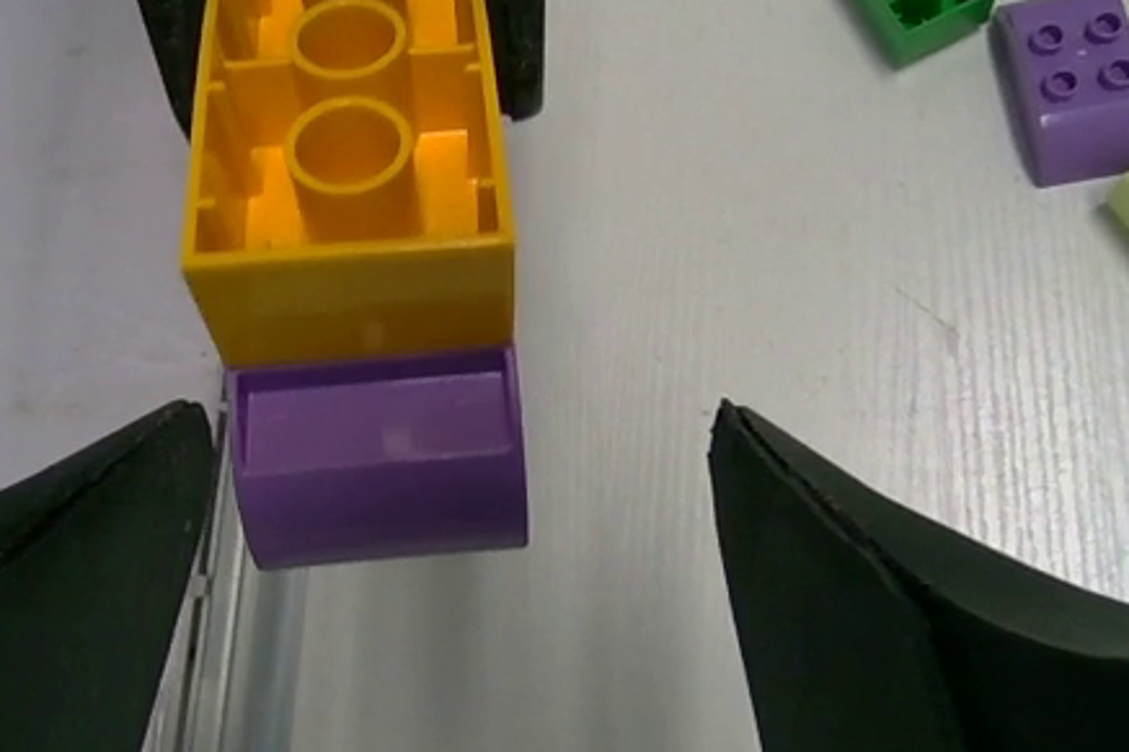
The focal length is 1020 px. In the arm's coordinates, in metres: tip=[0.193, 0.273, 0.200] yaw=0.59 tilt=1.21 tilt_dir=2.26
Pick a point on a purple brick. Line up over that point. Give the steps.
Purple brick: pixel (378, 458)
Spot straight below the gripper: (459, 430)
Gap right in the image ≈ 0.004 m
Gap up in the image ≈ -0.011 m
Image right, in the arm's axes = (cos(yaw), sin(yaw)) = (cos(0.59), sin(0.59)) = (0.831, 0.556)
Image up, in the arm's axes = (-sin(yaw), cos(yaw)) = (-0.556, 0.831)
Move = gap right × image right + gap up × image up = 0.004 × (0.831, 0.556) + (-0.011) × (-0.556, 0.831) = (0.009, -0.007) m
Target = tip + move = (0.193, 0.273) + (0.009, -0.007) = (0.202, 0.266) m
Distance to move = √(0.009² + (-0.007)²) = 0.011 m
Lined up to begin with (within 0.02 m)? 0.011 < 0.02, so yes
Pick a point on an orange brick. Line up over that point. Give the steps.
Orange brick: pixel (347, 96)
Spot straight below the gripper: (459, 430)
Gap right in the image ≈ 0.002 m
Gap up in the image ≈ 0.026 m
Image right, in the arm's axes = (cos(yaw), sin(yaw)) = (cos(0.59), sin(0.59)) = (0.831, 0.556)
Image up, in the arm's axes = (-sin(yaw), cos(yaw)) = (-0.556, 0.831)
Move = gap right × image right + gap up × image up = 0.002 × (0.831, 0.556) + 0.026 × (-0.556, 0.831) = (-0.013, 0.023) m
Target = tip + move = (0.193, 0.273) + (-0.013, 0.023) = (0.180, 0.296) m
Distance to move = √((-0.013)² + 0.023²) = 0.026 m
Lined up to begin with (within 0.02 m)? 0.026 ≥ 0.02, so no
